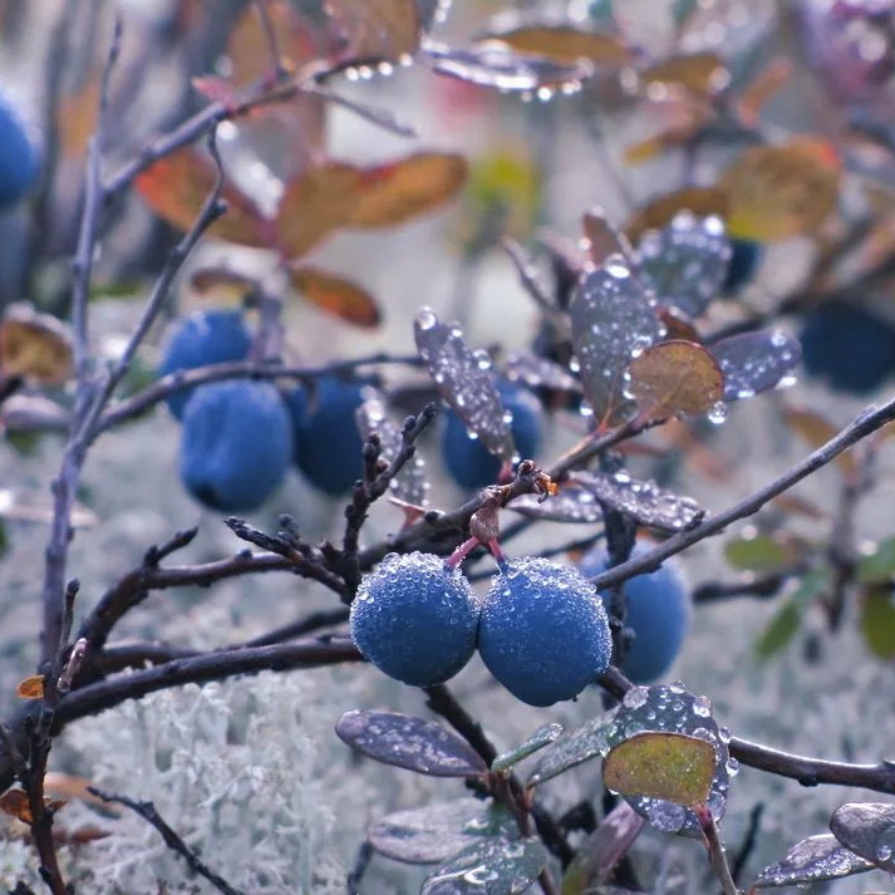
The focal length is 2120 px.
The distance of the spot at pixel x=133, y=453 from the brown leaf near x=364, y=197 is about 6.2 centimetres.
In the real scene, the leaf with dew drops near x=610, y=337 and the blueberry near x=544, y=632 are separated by 2.5 centimetres, point to point.
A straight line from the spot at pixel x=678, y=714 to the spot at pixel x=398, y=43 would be 6.0 centimetres long.
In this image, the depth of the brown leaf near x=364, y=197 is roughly 17.8 centimetres.
